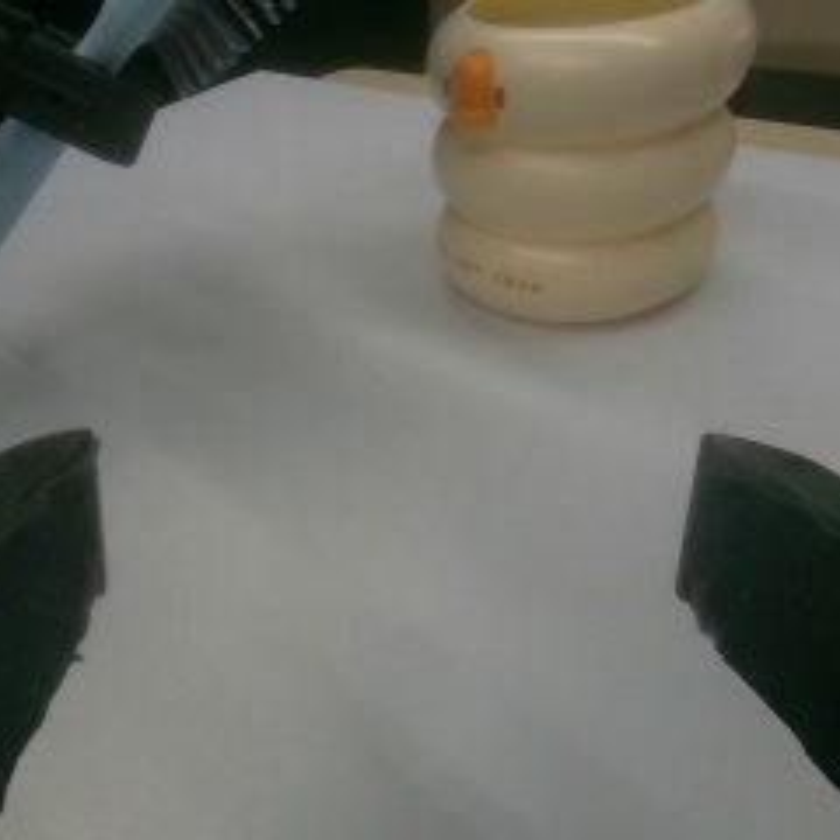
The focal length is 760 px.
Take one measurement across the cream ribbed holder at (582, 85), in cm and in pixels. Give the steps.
Real size ~ 9.7 cm
Edge pixels: (435, 161), (729, 161)
Size in the image = 729 - 435 = 294 px
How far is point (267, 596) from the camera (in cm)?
20.3
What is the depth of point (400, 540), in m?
0.212
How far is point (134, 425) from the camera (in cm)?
26.7
